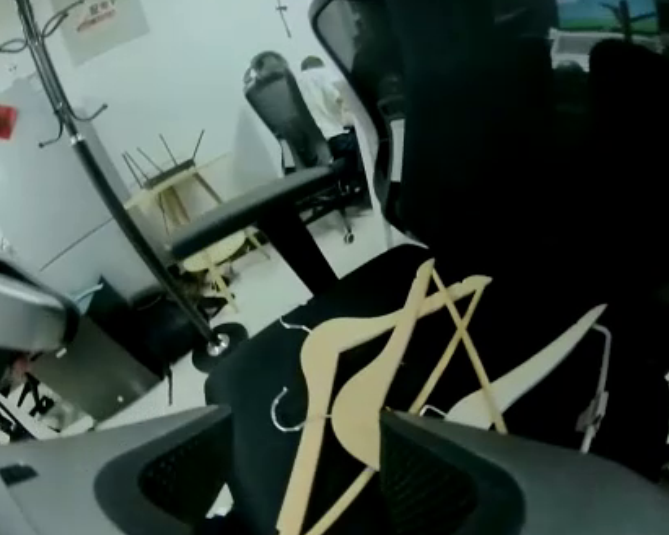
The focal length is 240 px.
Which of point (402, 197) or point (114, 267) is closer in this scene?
point (402, 197)

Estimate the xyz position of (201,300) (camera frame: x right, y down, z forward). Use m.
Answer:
(-0.729, 0.174, 1.221)

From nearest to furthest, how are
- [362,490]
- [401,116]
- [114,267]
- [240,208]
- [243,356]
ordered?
1. [362,490]
2. [240,208]
3. [243,356]
4. [401,116]
5. [114,267]

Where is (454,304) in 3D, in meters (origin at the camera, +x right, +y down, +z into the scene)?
(0.167, 0.050, 0.325)

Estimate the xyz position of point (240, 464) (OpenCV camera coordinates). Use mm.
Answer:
(-98, 213, 207)

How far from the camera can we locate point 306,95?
1308 millimetres

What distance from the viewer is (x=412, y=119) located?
31.8 centimetres

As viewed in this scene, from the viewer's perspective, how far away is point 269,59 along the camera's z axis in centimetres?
99.6

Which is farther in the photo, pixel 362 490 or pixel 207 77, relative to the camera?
pixel 207 77

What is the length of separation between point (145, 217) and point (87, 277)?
0.493 meters

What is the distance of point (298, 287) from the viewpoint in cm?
128.5

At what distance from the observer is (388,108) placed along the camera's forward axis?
0.529 metres

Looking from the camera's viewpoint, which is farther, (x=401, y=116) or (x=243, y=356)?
(x=401, y=116)

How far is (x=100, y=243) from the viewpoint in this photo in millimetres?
889

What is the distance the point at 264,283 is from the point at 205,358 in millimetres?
548

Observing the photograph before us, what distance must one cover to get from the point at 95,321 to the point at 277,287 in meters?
0.885

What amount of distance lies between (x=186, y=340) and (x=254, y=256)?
80.6cm

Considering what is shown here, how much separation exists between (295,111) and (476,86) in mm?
1087

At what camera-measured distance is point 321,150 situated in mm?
1233

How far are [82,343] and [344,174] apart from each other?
1.481 meters

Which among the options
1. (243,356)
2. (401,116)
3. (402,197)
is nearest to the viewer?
(243,356)

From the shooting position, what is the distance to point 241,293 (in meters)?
1.356

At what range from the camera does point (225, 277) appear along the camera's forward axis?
5.042ft
